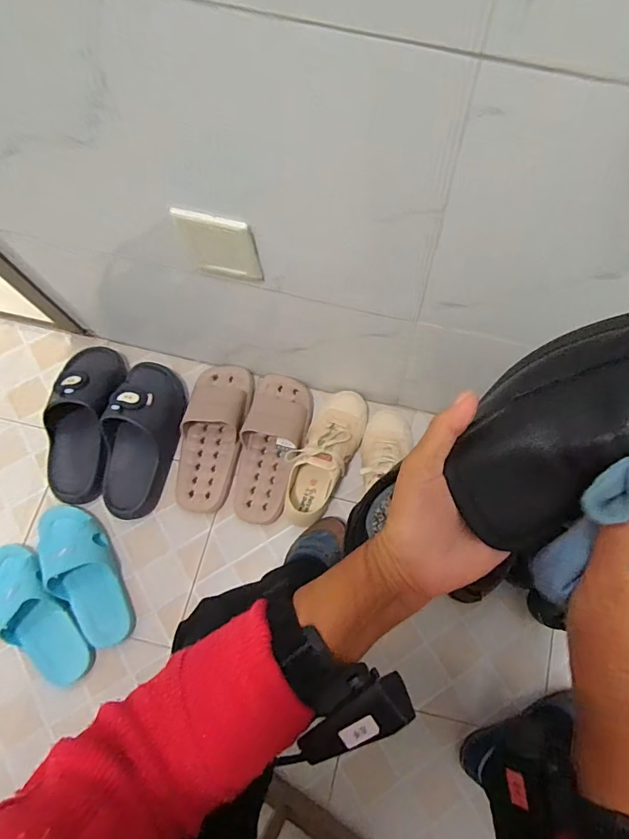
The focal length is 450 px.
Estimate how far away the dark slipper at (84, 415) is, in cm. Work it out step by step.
Edges: (96, 345), (60, 502)
True size across the view ≈ 27.4 cm
Size in the image = √((96 − 60)² + (502 − 345)²) = 161 px
Depth = focal length × true size / size in the image = 450 × 27.4 / 161 = 76.6 cm
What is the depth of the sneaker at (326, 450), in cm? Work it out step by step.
Edges: (356, 392), (291, 522)
True size across the view ≈ 24.9 cm
Size in the image = √((356 − 291)² + (522 − 392)²) = 145 px
Depth = focal length × true size / size in the image = 450 × 24.9 / 145 = 77.3 cm
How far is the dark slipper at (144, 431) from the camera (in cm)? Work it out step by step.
Edges: (155, 363), (119, 519)
True size across the view ≈ 27.4 cm
Size in the image = √((155 − 119)² + (519 − 363)²) = 160 px
Depth = focal length × true size / size in the image = 450 × 27.4 / 160 = 77.1 cm
